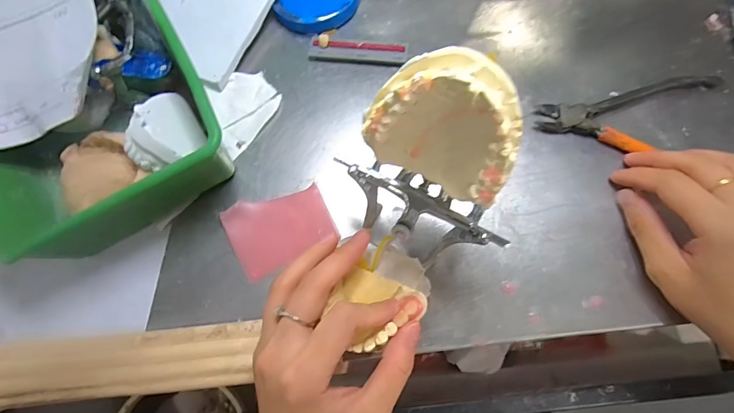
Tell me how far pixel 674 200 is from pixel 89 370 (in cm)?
40.1

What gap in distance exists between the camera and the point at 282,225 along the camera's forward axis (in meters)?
0.287

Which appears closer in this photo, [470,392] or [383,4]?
[383,4]

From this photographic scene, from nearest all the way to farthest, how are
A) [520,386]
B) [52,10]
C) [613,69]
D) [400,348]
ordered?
1. [400,348]
2. [52,10]
3. [613,69]
4. [520,386]

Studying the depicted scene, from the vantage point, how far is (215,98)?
31.8 cm

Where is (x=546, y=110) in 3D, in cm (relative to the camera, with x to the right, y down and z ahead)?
(14.2, -7.6, 30.6)

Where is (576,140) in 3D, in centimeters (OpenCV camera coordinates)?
(16.2, -5.1, 29.9)

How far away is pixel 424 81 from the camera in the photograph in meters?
0.144

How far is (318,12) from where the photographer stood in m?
0.341

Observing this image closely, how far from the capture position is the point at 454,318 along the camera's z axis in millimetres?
269

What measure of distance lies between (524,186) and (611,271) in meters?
0.083

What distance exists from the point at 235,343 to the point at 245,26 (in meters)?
0.253

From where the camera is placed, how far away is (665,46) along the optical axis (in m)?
0.324

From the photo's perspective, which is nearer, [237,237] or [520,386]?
[237,237]

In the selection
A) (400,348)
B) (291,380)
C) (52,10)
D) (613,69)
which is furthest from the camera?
(613,69)

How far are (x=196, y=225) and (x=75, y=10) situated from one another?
16.0 cm

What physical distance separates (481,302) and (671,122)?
0.209m

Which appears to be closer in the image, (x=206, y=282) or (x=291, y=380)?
(x=291, y=380)

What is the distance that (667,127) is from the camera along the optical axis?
30.2 cm

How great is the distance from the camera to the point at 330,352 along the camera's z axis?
0.202 meters

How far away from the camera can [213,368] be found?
0.864ft

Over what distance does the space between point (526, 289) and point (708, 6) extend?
11.70 inches

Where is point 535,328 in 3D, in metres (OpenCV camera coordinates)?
(0.115, 0.083, 0.265)
